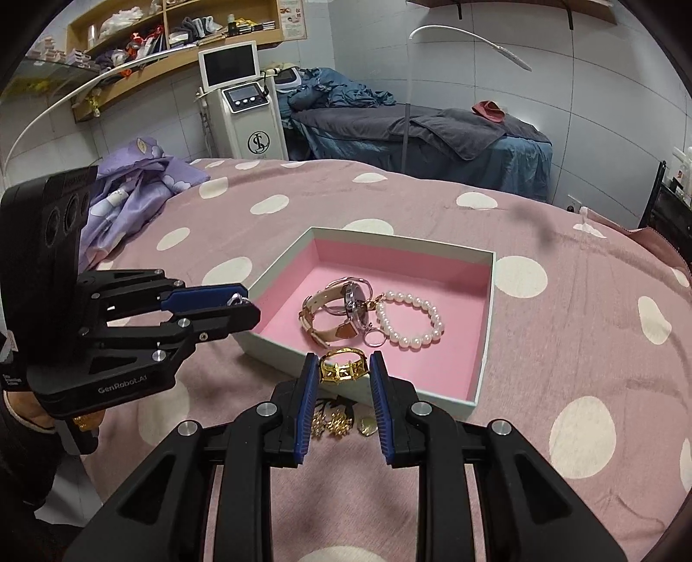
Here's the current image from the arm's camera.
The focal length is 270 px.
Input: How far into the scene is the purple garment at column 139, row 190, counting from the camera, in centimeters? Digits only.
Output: 43.7
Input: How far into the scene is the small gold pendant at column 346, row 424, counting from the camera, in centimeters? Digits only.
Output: 17.1
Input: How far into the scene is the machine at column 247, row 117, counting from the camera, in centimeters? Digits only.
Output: 112.6
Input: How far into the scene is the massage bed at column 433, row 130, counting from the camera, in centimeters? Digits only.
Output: 70.3
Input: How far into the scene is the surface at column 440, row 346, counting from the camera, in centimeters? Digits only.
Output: 20.7
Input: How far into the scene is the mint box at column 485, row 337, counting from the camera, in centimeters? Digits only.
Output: 15.7
